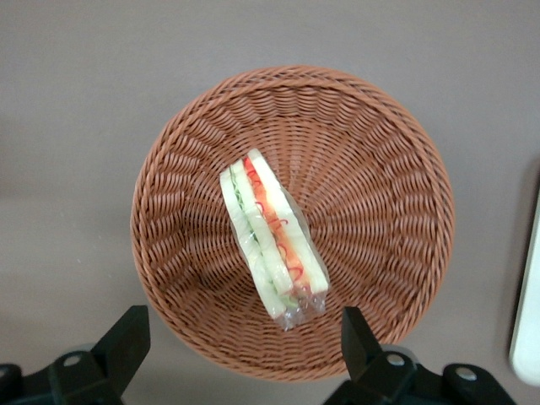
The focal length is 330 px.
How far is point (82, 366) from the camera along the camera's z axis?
0.10 meters

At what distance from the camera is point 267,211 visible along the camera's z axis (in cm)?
25.8

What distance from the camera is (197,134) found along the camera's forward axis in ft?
0.97

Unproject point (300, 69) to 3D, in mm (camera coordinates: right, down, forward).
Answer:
(24, -114, 271)

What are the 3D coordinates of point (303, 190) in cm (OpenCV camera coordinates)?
(3.1, -1.7, 33.0)

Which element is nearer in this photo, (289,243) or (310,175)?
(289,243)

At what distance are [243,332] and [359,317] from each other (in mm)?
232

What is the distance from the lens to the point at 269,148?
1.062ft

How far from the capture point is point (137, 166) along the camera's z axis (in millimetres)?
338

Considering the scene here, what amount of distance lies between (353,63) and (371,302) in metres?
0.24

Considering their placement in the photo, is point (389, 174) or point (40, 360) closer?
point (389, 174)

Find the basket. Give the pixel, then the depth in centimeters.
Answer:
[363, 211], 33.3 centimeters

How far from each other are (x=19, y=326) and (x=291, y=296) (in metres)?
0.33

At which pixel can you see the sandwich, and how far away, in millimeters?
(271, 242), 244 millimeters

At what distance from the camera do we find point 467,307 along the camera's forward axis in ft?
1.20

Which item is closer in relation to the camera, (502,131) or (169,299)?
(169,299)

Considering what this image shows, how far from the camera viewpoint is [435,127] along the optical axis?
337mm

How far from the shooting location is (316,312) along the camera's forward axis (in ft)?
0.75

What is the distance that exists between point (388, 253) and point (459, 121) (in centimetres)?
15.5
